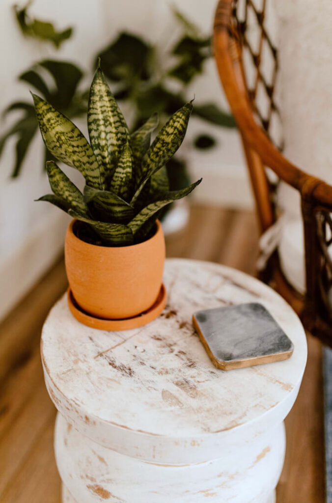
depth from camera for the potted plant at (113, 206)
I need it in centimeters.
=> About 66.5 cm.
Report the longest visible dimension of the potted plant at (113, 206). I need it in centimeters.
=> About 28.8 cm.
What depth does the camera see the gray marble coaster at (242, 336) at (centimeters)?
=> About 67.5 cm.
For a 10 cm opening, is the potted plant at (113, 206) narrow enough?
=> No.
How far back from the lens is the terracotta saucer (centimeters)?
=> About 70.5 cm.
